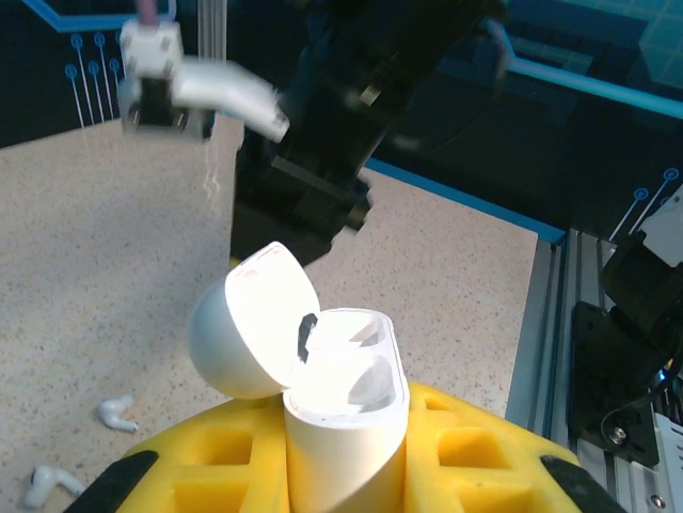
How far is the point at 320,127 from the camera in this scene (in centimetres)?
19.9

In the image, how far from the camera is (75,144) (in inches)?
23.93

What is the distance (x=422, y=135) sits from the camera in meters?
0.718

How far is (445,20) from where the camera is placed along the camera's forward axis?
0.175 m

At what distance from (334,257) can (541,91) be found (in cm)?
40.2

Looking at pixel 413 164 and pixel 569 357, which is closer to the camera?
pixel 569 357

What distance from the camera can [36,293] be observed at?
0.378 metres

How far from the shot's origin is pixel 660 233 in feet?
1.077

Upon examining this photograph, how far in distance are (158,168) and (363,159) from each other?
18.76 inches

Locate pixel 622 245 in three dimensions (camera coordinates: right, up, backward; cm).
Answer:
(24.6, 0.9, -36.0)

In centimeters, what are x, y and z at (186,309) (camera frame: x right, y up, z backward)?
(-14.8, -5.1, -39.5)

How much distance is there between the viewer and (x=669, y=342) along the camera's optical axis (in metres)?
0.336

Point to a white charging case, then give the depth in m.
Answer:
(347,428), 0.060 m

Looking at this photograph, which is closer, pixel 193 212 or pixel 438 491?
pixel 438 491

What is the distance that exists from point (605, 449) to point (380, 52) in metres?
0.368

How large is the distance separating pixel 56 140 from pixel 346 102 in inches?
23.83

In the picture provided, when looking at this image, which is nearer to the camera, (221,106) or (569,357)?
(221,106)

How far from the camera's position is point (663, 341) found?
0.339 m
